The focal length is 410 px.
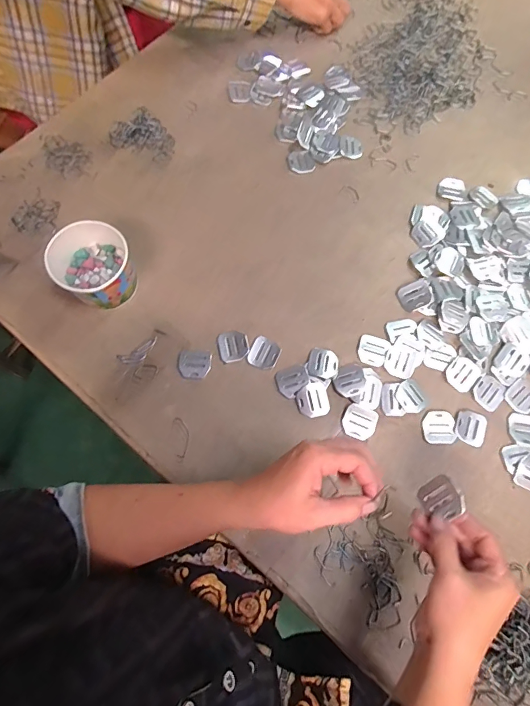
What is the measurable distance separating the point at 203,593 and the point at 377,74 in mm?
812

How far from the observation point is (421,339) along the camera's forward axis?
0.530 meters

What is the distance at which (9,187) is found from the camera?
0.597 m

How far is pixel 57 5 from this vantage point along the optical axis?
62.1 centimetres

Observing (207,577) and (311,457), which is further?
(207,577)

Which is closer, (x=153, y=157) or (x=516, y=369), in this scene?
(x=516, y=369)

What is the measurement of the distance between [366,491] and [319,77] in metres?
0.667

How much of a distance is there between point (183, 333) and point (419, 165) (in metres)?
0.443

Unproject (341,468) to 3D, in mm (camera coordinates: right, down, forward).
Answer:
(65, 98, 343)

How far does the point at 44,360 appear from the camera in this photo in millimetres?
514

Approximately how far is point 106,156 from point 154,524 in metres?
0.539

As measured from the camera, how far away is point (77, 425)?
120.3 cm

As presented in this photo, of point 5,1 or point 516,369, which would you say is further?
point 5,1

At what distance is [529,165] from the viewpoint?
0.632m

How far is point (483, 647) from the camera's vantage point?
0.315 m

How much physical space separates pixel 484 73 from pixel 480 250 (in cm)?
36.3

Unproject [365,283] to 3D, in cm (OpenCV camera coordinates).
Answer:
(13.8, -9.5, 55.7)

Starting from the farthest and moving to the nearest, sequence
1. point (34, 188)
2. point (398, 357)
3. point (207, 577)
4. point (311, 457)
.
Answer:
point (34, 188)
point (398, 357)
point (207, 577)
point (311, 457)

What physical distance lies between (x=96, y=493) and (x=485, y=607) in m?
0.342

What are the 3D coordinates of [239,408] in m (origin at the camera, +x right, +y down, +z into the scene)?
(-0.032, 0.070, 0.507)

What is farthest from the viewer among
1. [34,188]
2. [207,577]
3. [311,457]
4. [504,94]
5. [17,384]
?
[17,384]

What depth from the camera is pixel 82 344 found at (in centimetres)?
51.7

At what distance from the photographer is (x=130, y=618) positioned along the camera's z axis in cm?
29.2
